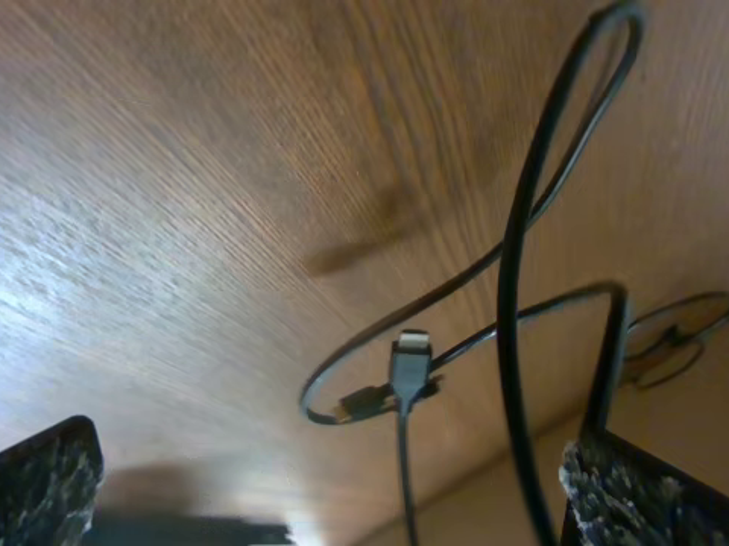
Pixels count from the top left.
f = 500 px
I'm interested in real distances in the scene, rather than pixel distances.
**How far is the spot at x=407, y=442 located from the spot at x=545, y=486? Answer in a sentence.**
A string stretched from the spot at x=407, y=442 to the spot at x=545, y=486 would measure 43 centimetres.

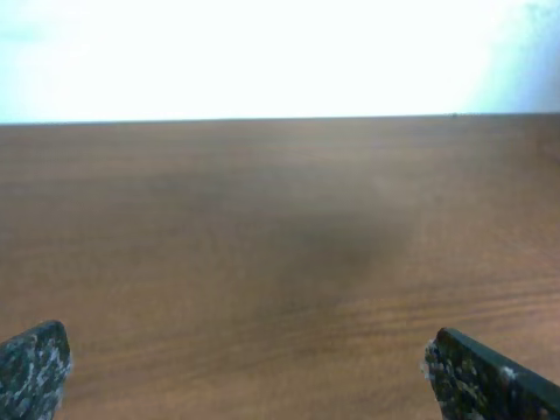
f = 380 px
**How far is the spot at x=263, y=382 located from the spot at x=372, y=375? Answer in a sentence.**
A string stretched from the spot at x=263, y=382 to the spot at x=372, y=375 would measure 8 centimetres.

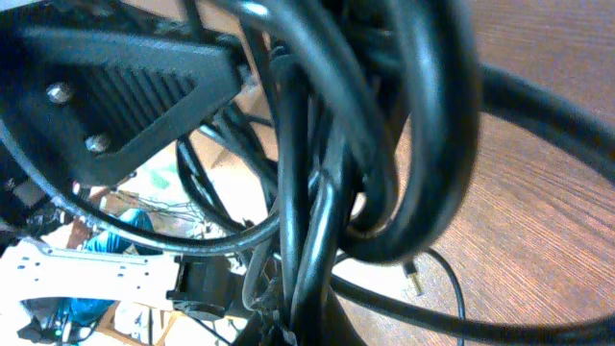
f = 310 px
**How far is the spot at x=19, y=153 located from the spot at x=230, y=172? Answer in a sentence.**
A string stretched from the spot at x=19, y=153 to the spot at x=230, y=172 would measure 74 centimetres.

